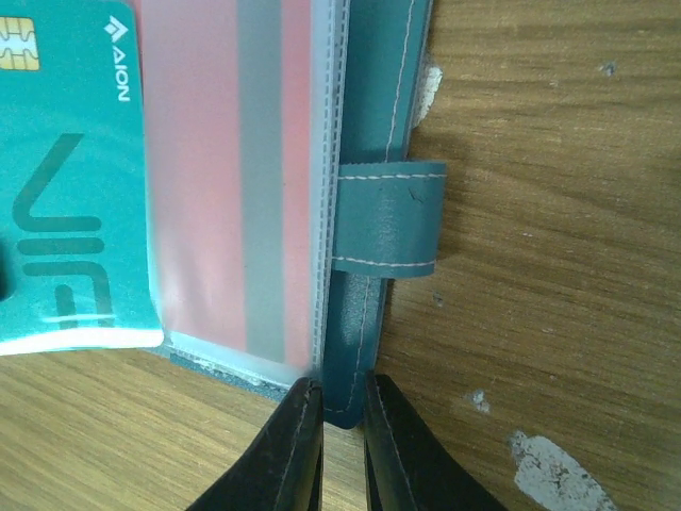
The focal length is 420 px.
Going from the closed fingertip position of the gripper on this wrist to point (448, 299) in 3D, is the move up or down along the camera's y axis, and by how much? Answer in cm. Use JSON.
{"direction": "up", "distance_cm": 2.4}

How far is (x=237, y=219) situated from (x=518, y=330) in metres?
0.06

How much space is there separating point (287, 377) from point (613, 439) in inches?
2.63

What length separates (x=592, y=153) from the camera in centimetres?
7.5

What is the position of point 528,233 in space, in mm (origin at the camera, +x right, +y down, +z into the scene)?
(36, -5, 81)

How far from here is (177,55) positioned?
3.56 inches

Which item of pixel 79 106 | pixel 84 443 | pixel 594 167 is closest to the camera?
pixel 594 167

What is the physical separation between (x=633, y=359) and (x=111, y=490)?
6.17 inches

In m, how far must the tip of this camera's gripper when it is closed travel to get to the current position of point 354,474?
0.02

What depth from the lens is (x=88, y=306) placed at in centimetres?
10.7

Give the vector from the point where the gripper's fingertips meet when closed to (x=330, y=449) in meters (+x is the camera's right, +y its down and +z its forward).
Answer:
(-0.003, 0.015, 0.008)

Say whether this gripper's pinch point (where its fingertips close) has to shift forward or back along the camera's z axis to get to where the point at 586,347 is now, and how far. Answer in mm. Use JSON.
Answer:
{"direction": "back", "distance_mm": 17}

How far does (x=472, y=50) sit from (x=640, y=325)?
0.198ft

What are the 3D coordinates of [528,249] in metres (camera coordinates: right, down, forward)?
(0.036, -0.001, 0.081)

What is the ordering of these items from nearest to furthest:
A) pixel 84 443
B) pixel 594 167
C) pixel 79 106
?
pixel 594 167
pixel 79 106
pixel 84 443

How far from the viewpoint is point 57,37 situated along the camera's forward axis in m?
0.10

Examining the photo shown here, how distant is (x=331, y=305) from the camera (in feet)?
0.29

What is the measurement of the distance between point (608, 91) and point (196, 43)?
8.1cm

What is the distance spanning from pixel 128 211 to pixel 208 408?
5.8 centimetres

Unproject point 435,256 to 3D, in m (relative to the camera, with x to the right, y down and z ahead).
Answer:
(0.018, 0.000, 0.079)

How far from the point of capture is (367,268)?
0.08 metres

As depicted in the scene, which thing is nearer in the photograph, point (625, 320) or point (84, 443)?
point (625, 320)

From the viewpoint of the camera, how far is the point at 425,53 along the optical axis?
84 mm

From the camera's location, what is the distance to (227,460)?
117mm

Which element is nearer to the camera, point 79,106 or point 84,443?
point 79,106

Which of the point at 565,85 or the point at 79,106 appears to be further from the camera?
the point at 79,106

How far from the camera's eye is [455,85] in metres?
0.08
